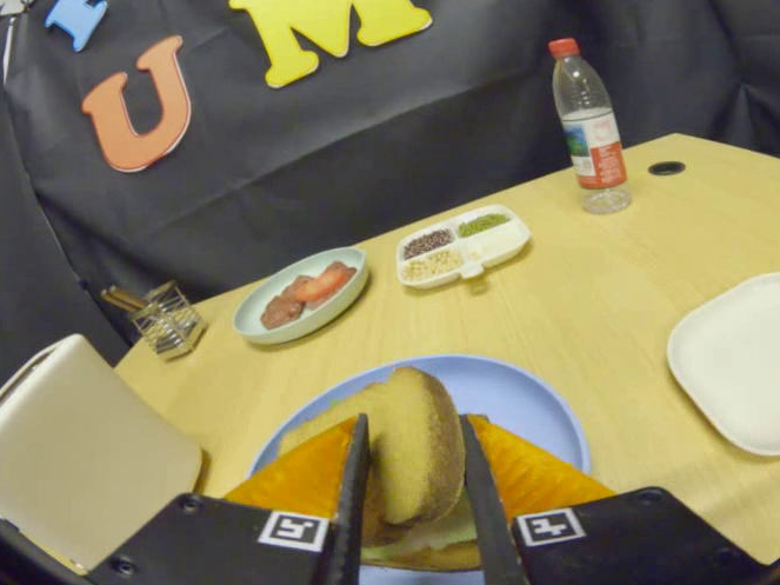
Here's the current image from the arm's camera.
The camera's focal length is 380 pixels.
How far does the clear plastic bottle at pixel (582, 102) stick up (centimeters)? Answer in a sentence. It's 23.2 cm tall.
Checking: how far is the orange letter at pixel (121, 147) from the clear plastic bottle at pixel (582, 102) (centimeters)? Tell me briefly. Close to 90.2 cm.
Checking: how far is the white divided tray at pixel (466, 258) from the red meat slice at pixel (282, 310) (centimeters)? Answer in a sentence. It comes to 24.2 cm.
